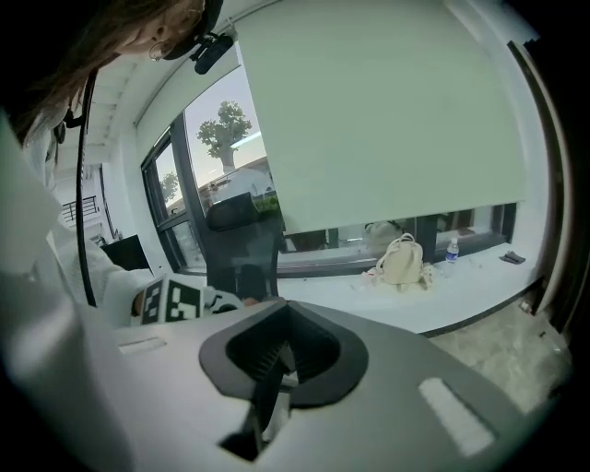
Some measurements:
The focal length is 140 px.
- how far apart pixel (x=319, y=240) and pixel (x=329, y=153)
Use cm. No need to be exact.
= 69
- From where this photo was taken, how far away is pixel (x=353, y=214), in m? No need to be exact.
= 0.65
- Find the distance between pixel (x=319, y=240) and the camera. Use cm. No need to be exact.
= 114
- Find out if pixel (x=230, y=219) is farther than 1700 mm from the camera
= no
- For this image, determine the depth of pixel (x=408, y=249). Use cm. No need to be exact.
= 55
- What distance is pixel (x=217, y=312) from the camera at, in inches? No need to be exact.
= 8
